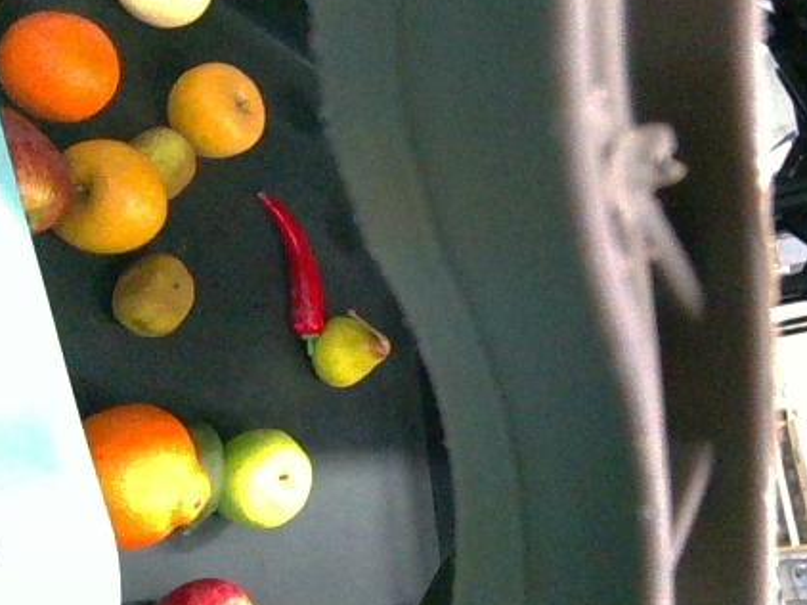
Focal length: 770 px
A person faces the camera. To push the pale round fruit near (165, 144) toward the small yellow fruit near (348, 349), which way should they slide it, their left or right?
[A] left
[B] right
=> A
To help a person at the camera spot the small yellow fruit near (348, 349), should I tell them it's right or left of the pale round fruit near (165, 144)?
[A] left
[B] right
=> B
